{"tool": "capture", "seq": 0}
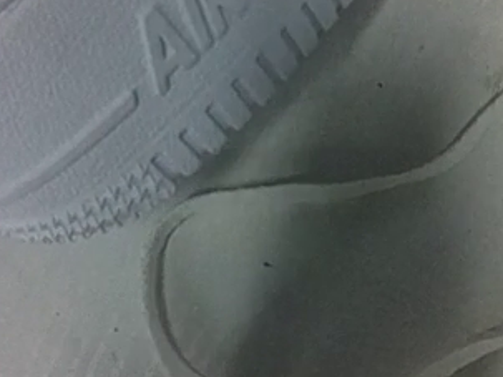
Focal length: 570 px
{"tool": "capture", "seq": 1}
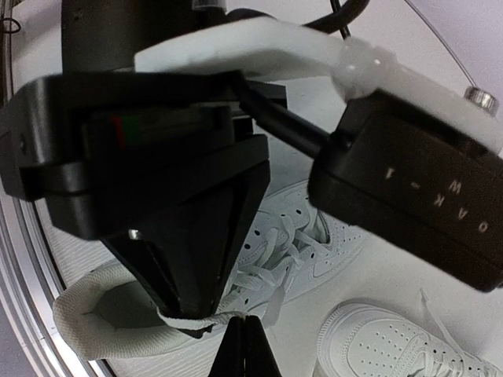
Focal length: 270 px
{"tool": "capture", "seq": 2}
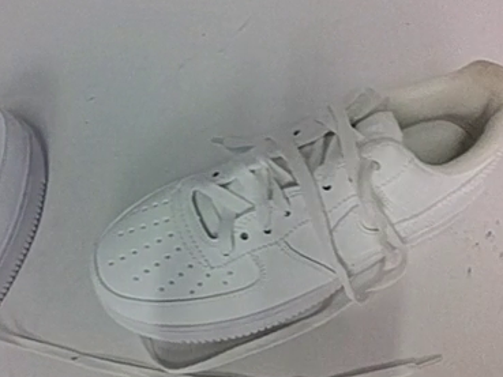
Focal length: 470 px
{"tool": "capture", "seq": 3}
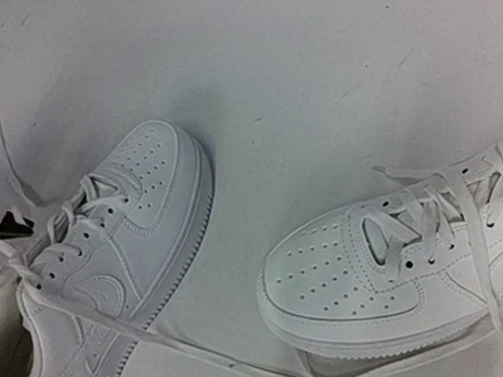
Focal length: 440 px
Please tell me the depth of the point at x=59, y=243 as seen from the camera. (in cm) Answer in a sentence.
Seen from the camera, the point at x=59, y=243 lies at a depth of 27.0 cm.

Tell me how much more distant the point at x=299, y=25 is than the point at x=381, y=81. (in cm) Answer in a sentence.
Subtracting the depth of the point at x=381, y=81 from that of the point at x=299, y=25 gives 5.7 cm.

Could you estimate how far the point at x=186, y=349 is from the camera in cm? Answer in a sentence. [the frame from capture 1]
The z-distance from the camera to the point at x=186, y=349 is 23.2 cm.

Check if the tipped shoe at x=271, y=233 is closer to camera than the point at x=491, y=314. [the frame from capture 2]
yes

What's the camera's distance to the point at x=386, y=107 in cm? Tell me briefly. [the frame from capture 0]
The point at x=386, y=107 sits 11.3 cm from the camera.

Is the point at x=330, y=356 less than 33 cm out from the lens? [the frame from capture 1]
yes

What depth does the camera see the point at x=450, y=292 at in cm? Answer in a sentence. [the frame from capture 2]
The range from the camera to the point at x=450, y=292 is 30.4 cm.

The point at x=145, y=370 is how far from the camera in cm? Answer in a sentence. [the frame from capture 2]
In camera coordinates, the point at x=145, y=370 has a depth of 28.7 cm.

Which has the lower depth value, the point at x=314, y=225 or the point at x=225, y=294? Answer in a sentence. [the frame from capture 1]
The nearer to the camera, of the point at x=314, y=225 and the point at x=225, y=294, is the point at x=225, y=294.

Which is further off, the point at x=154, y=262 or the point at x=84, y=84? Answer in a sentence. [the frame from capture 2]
Comparing the point at x=84, y=84 and the point at x=154, y=262, the more distant object is the point at x=84, y=84.

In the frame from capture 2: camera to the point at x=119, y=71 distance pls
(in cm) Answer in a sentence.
Seen from the camera, the point at x=119, y=71 lies at a depth of 38.9 cm.

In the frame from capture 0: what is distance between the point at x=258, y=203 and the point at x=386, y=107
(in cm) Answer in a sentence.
Between the point at x=258, y=203 and the point at x=386, y=107, the distance is 3.2 cm.

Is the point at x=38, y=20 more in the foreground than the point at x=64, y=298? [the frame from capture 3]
no

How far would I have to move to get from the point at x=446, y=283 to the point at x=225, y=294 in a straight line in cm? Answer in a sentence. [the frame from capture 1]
The 3D distance between the point at x=446, y=283 and the point at x=225, y=294 comes to 31.0 cm.

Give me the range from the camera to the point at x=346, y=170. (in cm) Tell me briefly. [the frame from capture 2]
The point at x=346, y=170 sits 23.3 cm from the camera.

